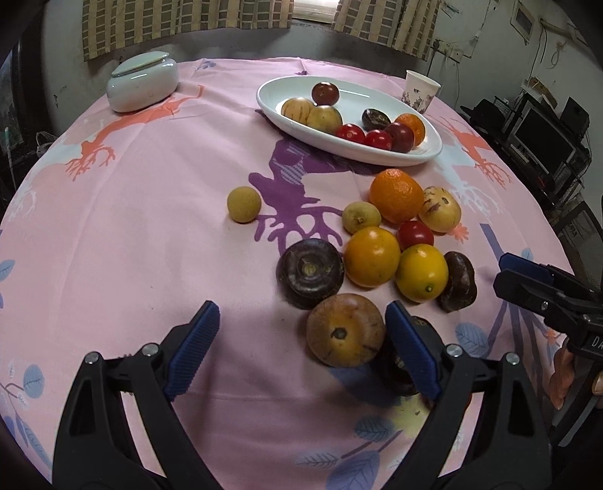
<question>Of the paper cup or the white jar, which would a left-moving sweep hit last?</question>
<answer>the white jar</answer>
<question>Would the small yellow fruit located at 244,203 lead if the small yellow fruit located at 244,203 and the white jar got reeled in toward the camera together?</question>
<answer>yes</answer>
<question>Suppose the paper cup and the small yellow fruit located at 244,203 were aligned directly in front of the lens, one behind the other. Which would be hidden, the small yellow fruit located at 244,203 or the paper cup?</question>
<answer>the paper cup</answer>
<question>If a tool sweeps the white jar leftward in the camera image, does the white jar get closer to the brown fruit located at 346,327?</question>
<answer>no</answer>
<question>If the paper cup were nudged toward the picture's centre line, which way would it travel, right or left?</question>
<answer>left</answer>
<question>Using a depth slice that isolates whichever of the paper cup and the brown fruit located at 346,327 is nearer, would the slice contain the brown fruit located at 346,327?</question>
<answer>yes</answer>
